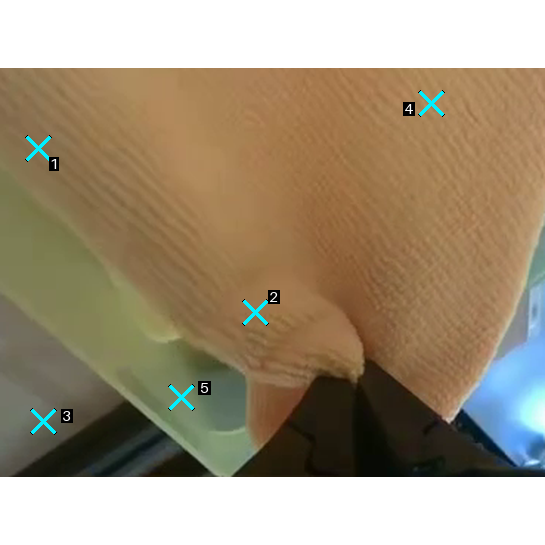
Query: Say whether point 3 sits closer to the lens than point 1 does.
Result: No
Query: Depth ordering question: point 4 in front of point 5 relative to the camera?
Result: Yes
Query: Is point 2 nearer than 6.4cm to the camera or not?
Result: No
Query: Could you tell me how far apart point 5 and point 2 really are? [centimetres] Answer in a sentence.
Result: My estimate is 6.4cm.
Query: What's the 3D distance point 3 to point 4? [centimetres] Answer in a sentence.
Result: It comes to 19.3cm.
